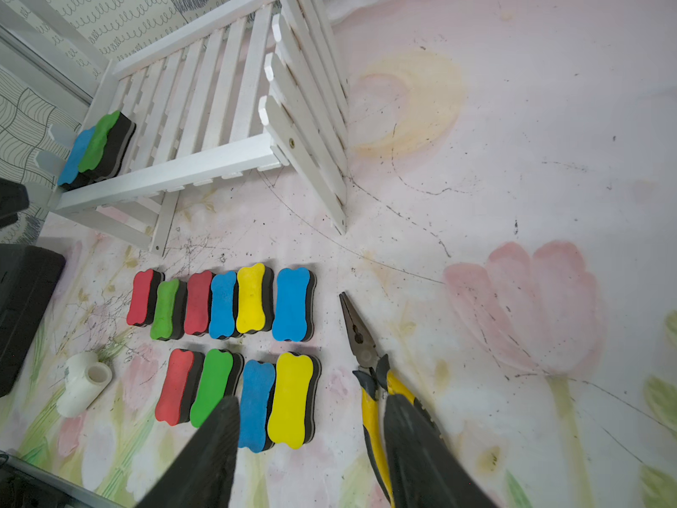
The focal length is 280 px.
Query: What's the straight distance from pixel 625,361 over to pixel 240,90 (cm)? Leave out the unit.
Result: 34.7
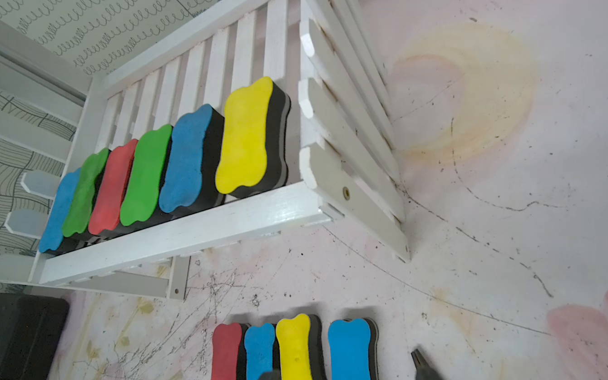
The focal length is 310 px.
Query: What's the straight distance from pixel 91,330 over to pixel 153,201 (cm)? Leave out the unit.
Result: 37.9
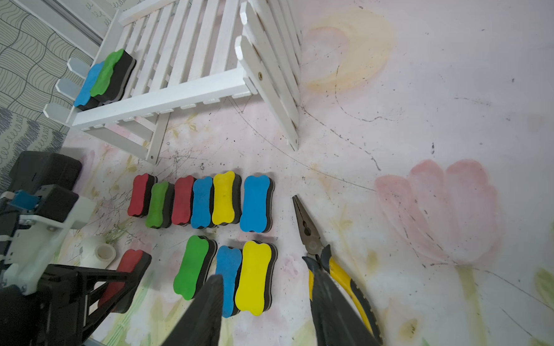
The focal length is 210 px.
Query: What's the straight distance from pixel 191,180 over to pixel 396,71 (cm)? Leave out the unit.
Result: 33.1
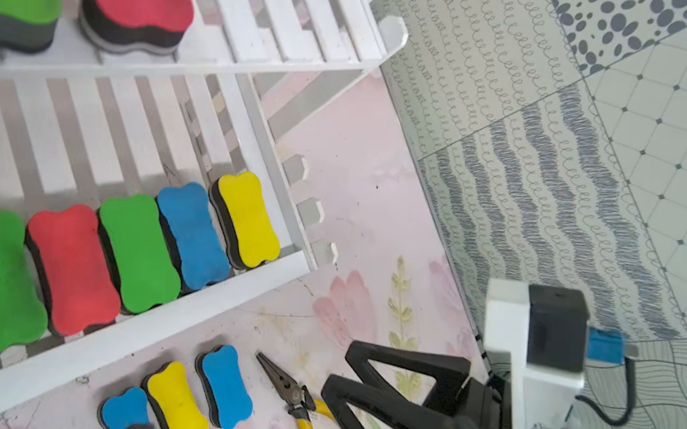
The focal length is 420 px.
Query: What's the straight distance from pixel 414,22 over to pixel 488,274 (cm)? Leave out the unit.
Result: 45.5
